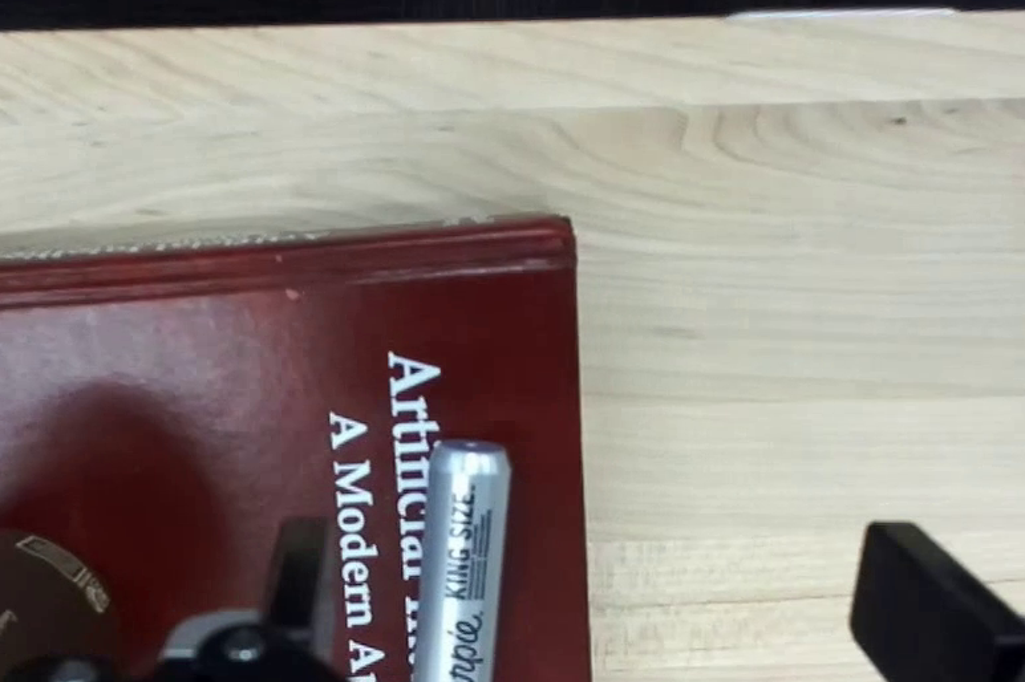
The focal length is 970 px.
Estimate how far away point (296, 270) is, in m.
0.24
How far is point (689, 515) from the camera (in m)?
0.30
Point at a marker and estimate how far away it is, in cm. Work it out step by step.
Position in the image: (468, 587)
Edge pixels: (423, 584), (499, 591)
Size in the image = √((499 − 423)² + (591 − 584)²) = 76 px
Actual size ≈ 1.9 cm
Depth = focal length × actual size / size in the image = 970 × 1.9 / 76 = 24.2 cm
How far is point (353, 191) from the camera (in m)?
0.28
